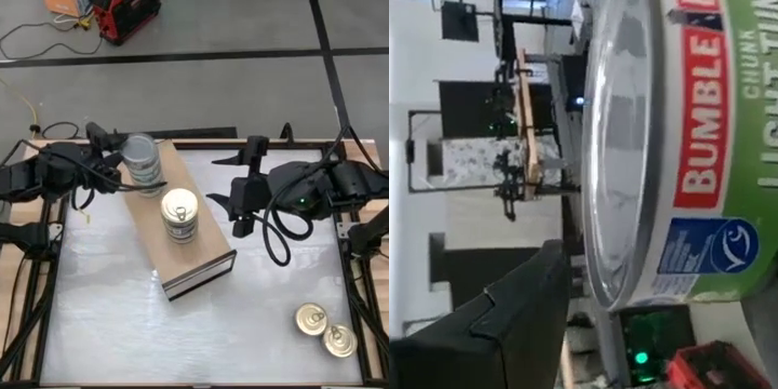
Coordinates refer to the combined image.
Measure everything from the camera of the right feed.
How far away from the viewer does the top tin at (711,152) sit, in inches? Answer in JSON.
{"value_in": 2.9}
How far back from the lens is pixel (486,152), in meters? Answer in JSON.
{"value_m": 3.800}
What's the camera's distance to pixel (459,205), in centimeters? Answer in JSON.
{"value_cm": 412.7}
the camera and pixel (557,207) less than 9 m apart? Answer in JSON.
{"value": true}
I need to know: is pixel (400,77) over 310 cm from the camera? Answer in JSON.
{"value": true}
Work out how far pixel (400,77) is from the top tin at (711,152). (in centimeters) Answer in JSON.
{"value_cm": 458.2}
